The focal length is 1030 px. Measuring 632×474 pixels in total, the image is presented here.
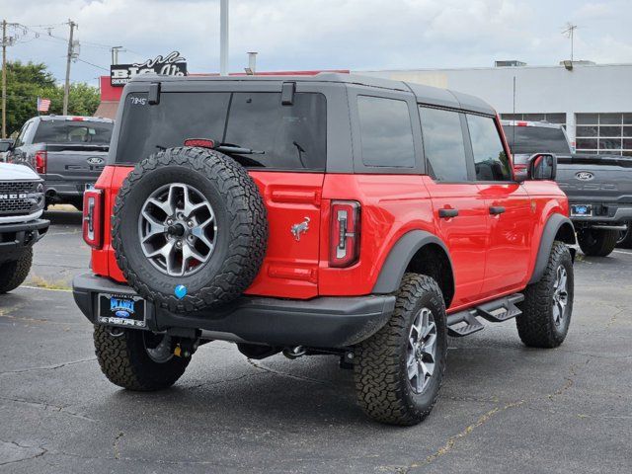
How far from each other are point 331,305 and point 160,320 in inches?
39.2

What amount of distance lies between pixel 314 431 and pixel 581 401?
1809mm

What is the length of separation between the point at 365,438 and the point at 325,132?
5.34 feet

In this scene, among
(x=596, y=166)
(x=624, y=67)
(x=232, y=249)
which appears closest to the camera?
(x=232, y=249)

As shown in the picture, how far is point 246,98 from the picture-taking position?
565 centimetres

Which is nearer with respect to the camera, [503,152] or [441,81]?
[503,152]

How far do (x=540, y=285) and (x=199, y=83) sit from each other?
11.4 feet

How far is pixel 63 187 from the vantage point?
18.2m

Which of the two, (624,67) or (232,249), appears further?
(624,67)

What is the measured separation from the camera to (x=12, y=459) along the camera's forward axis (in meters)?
4.95

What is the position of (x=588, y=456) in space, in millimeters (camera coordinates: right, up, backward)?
(1359, -1098, -5141)

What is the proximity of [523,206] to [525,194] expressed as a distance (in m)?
0.15

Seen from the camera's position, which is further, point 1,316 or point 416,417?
point 1,316

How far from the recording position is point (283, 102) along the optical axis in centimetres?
550

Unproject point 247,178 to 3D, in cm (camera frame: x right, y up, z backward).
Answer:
(-35, 30, -523)

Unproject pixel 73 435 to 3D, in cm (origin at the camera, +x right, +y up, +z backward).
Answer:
(-127, -104, -539)

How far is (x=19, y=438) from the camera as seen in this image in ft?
17.4

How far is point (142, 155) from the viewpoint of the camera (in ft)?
19.3

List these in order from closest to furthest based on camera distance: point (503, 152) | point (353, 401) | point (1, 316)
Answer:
1. point (353, 401)
2. point (503, 152)
3. point (1, 316)

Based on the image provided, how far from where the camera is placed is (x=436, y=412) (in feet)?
19.8

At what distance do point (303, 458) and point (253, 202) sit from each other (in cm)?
129

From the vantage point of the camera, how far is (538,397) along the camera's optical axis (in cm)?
644

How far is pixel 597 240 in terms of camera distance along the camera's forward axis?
15555 millimetres
